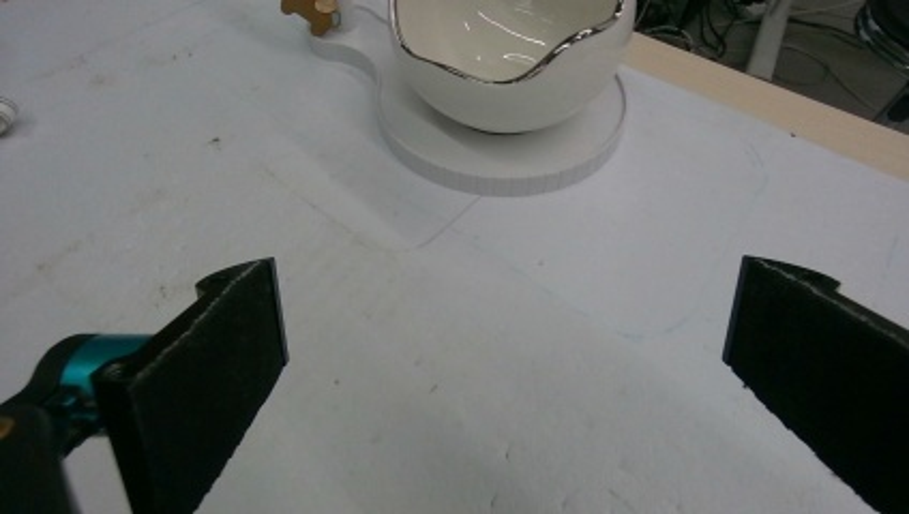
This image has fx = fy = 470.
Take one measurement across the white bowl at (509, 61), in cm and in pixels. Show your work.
Physical size ≈ 11.5 cm
Edges: (399, 66), (618, 66)
Size in pixels = 618 - 399 = 219 px
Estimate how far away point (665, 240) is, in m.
0.256
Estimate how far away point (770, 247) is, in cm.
25.3
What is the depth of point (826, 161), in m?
0.290
